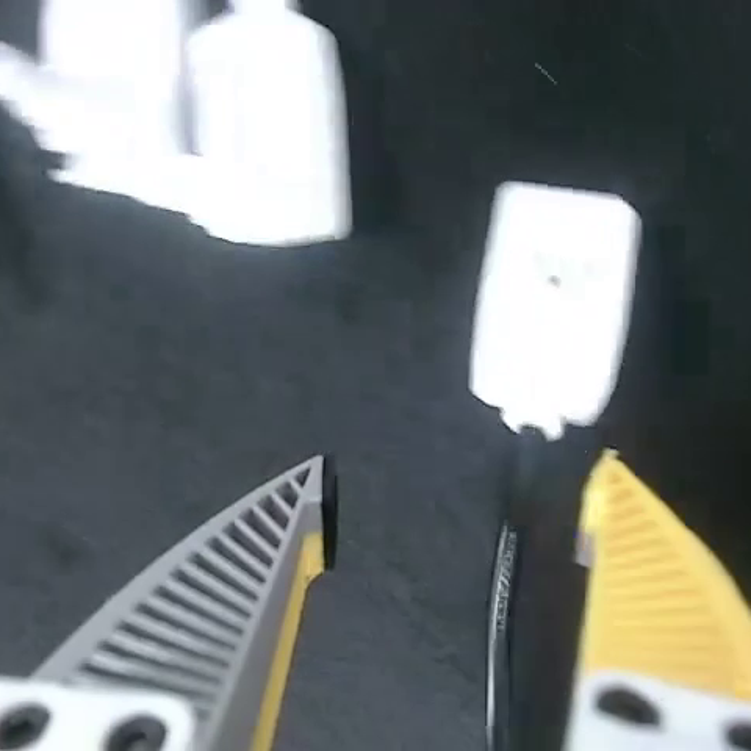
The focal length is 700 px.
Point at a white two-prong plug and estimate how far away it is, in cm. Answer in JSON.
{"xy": [557, 305], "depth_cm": 16.2}
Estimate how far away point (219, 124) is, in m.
0.163
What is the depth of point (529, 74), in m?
0.164
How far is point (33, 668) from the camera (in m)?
0.212
